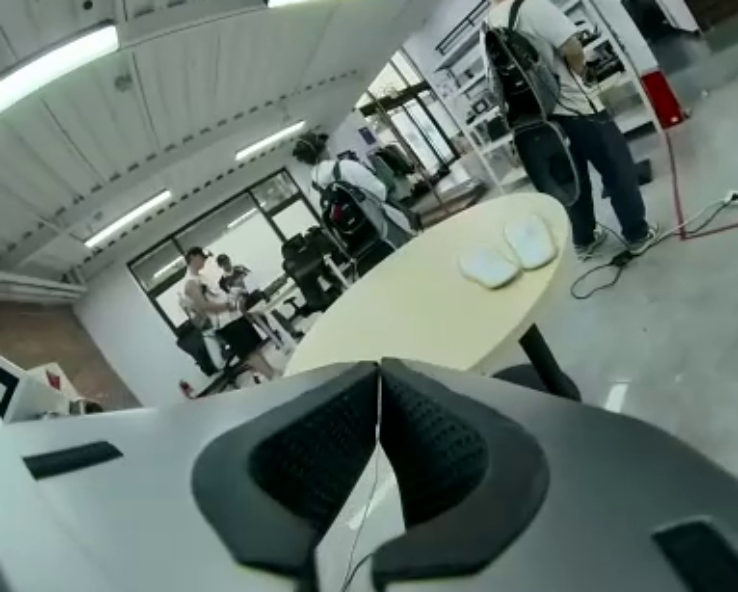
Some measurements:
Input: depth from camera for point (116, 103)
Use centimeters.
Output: It's roughly 162.4 centimeters from the lens.
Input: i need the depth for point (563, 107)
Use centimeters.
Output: About 97.1 centimeters.
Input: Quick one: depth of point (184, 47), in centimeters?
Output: Roughly 155.8 centimeters from the viewpoint.
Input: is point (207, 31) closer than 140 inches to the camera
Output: Yep.
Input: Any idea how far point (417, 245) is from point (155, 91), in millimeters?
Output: It comes to 2672 millimeters.
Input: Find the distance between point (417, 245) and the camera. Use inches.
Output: I'd say 49.9 inches.
